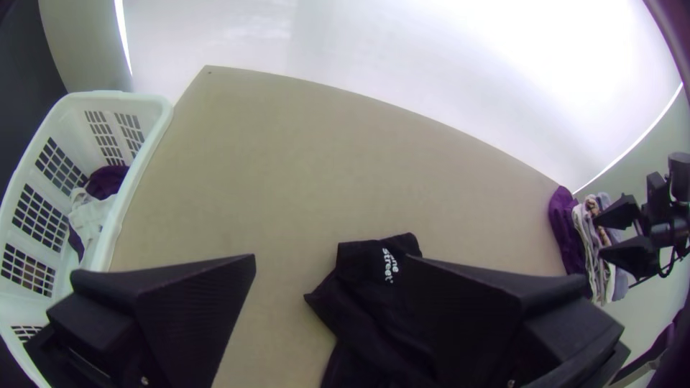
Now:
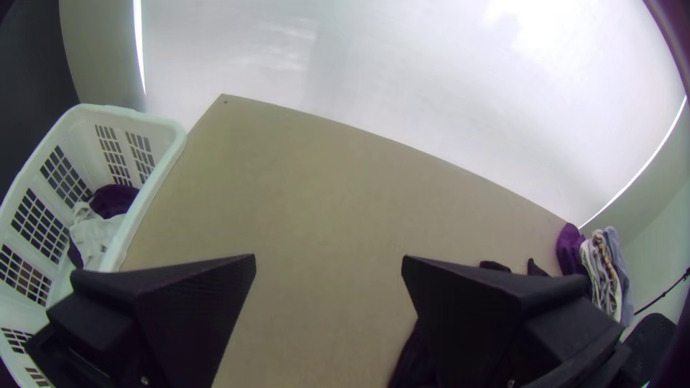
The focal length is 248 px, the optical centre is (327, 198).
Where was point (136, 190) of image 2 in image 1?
[127, 169]
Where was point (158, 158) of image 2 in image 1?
[146, 135]
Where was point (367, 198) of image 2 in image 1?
[353, 159]
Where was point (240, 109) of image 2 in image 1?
[225, 79]
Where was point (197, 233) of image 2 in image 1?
[187, 202]
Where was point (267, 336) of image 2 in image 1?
[258, 299]
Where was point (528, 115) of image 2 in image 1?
[519, 79]
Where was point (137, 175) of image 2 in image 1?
[129, 153]
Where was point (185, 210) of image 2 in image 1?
[174, 182]
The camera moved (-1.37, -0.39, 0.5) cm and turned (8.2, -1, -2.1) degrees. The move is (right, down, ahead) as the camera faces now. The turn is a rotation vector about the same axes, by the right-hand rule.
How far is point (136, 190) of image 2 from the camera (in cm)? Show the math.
In image 1: (127, 169)
Lens distortion: too large to triangulate
Estimated depth ≈ 47.6 cm
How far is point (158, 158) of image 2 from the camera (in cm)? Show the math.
In image 1: (146, 135)
Lens distortion: too large to triangulate
Estimated depth ≈ 39.2 cm
